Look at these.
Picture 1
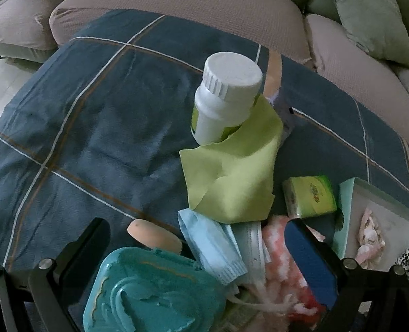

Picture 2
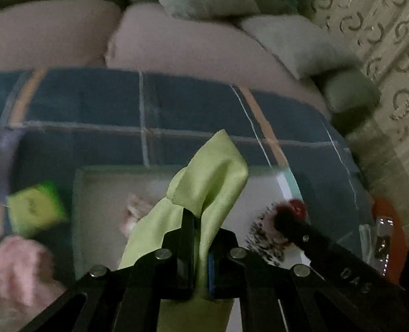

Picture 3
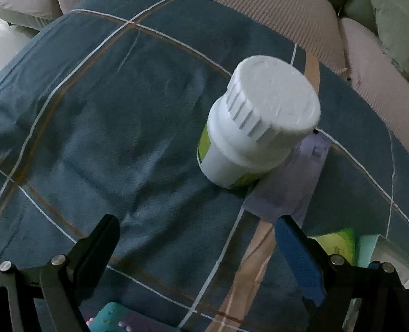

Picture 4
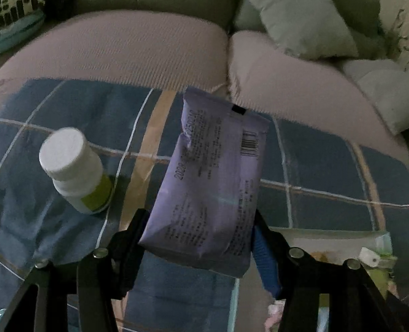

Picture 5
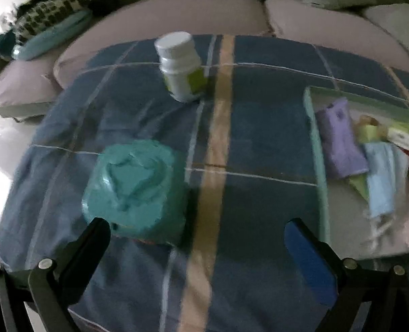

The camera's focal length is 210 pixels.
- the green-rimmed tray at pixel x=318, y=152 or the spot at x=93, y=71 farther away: the spot at x=93, y=71
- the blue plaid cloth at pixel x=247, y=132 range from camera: 265 millimeters
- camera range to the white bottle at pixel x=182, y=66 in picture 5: 252 millimeters
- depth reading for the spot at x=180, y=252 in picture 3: 150 millimeters
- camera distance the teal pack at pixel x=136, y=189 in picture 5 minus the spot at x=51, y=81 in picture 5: -471 millimeters
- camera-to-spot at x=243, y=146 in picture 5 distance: 254 millimeters
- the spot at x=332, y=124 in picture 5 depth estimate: 225 millimeters
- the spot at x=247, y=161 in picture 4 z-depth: 119 millimeters
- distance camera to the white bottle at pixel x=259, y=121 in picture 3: 88 millimeters
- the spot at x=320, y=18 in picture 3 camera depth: 345 millimeters
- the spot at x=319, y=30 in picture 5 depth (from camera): 437 millimeters
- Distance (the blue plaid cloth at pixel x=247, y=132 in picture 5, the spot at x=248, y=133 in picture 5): 3 millimeters
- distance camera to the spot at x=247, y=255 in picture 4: 102 millimeters
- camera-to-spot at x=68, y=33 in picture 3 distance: 168 millimeters
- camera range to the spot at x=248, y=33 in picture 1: 366 millimeters
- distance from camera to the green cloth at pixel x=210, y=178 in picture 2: 110 millimeters
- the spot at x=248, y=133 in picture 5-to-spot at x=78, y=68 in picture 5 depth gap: 299 millimeters
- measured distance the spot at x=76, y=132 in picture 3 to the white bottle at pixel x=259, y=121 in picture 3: 149 millimeters
